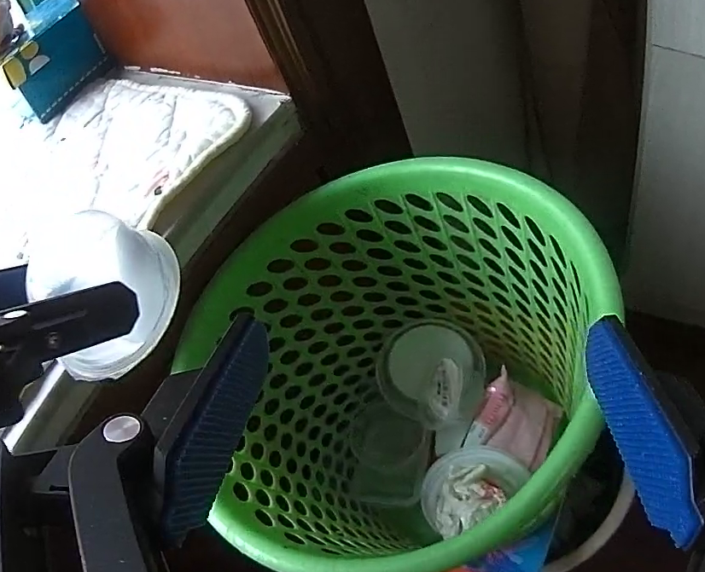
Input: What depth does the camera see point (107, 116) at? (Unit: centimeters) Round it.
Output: 45
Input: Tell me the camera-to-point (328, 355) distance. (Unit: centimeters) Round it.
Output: 45
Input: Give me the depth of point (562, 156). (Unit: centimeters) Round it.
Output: 70
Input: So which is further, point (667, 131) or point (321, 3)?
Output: point (667, 131)
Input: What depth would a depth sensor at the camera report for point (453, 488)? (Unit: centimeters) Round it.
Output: 38
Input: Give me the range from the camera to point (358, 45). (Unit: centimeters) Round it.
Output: 38
